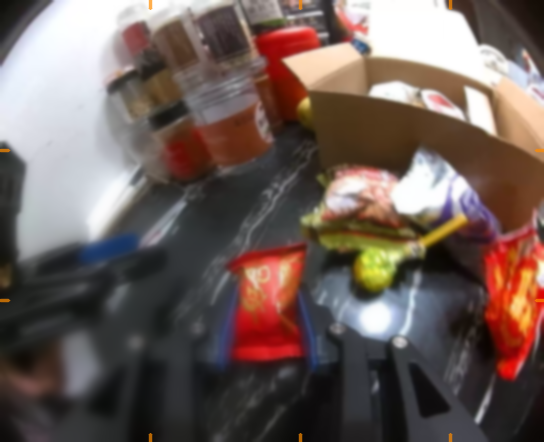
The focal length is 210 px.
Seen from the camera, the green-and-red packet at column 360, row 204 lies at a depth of 4.5 inches.
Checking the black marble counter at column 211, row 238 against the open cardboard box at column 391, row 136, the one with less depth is the open cardboard box.
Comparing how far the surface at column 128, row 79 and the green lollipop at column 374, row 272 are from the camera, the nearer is the green lollipop at column 374, row 272.
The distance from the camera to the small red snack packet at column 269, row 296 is 3.9 inches.
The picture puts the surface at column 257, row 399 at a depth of 3.9 inches.
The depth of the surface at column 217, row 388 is 4.3 inches.
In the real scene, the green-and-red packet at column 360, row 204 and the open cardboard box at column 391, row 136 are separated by 2.7 inches, point to point.
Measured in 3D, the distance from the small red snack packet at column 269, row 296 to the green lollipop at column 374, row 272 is 2.4 inches.
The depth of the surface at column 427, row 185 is 3.7 inches.
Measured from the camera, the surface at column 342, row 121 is 5.7 inches away.
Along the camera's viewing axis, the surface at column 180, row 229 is 8.5 inches out.
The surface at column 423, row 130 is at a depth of 4.0 inches.
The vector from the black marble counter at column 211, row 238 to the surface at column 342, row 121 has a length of 6.2 inches.
